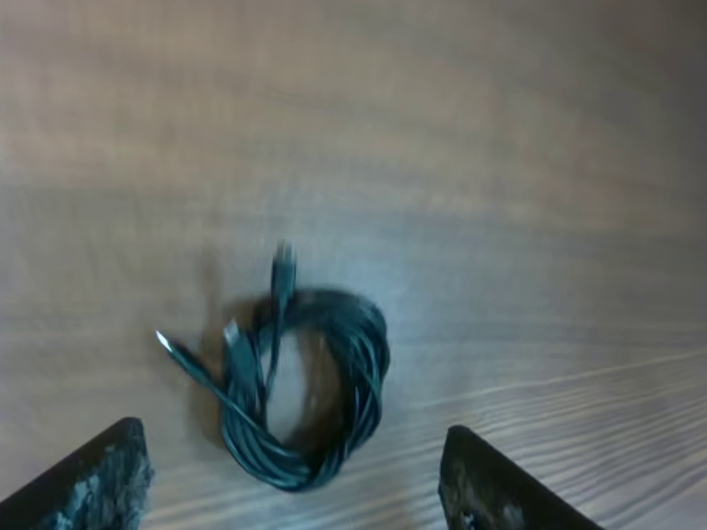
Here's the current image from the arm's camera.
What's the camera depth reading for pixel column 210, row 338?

22.7 cm

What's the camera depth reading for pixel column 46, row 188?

18.6 cm

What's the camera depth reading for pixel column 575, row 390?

41.9 cm

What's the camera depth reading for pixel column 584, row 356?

42.9 cm

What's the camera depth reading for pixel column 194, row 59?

22.8 cm

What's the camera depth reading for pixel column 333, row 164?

27.6 cm

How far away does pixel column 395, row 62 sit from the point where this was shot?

30.8 cm

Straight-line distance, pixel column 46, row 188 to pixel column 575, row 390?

40.1 cm

